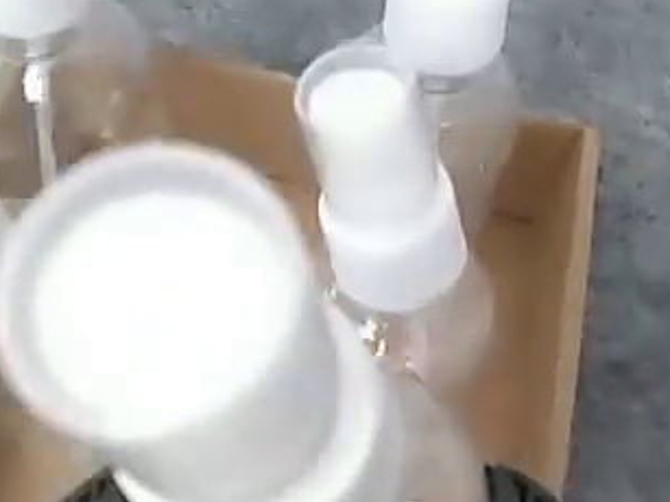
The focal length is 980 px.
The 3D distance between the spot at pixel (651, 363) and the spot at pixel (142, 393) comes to 25.6 centimeters.
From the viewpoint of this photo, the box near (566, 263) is 27.5 centimeters away.
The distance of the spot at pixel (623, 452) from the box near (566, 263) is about 6.2 centimeters.
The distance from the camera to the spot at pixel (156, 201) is 7.2 centimeters.
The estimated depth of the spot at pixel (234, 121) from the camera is 32.8 centimeters.
